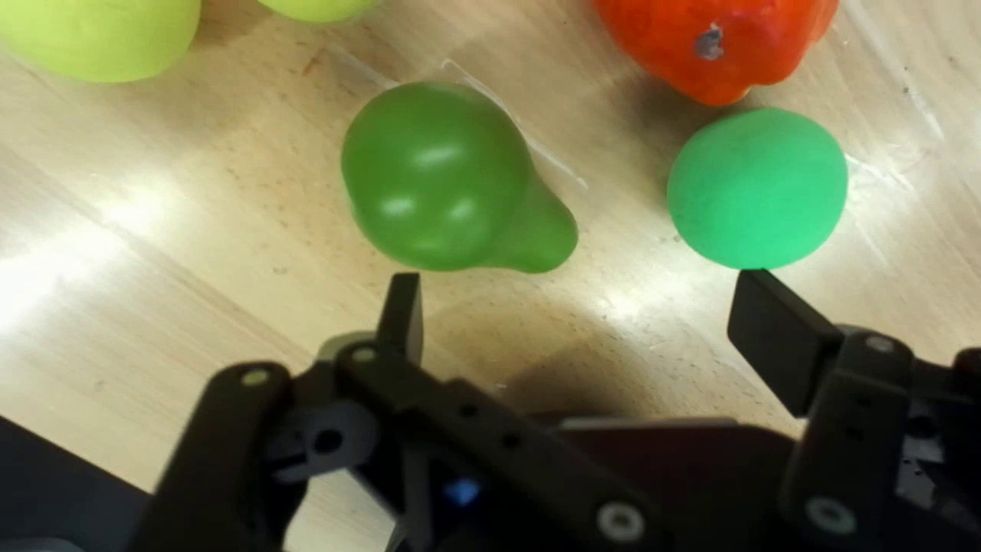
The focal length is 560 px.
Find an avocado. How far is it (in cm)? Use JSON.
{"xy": [444, 175], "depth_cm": 18.1}
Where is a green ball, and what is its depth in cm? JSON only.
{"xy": [758, 188], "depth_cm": 18.8}
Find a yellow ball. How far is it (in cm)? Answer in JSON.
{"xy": [99, 35], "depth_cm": 16.9}
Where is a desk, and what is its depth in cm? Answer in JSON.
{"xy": [229, 265], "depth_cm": 24.6}
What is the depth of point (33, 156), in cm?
22.9
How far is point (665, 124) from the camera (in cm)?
22.7
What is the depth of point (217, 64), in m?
0.22
